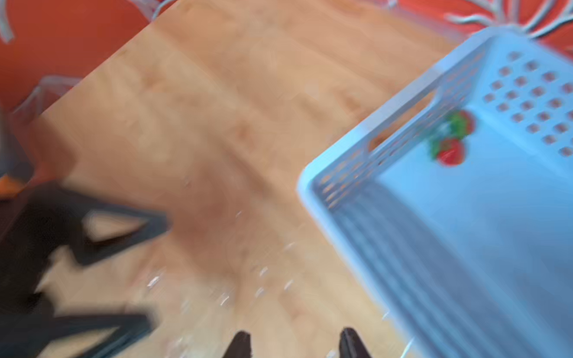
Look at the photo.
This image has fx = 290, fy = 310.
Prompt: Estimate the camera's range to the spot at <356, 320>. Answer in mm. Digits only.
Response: 246

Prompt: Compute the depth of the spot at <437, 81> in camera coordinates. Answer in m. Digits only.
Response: 0.235

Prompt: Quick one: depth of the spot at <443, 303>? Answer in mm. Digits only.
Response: 234

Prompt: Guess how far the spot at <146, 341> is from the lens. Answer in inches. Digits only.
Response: 11.0

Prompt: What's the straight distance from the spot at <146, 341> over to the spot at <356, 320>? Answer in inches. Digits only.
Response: 7.8

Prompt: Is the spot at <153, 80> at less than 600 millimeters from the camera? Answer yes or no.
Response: Yes.

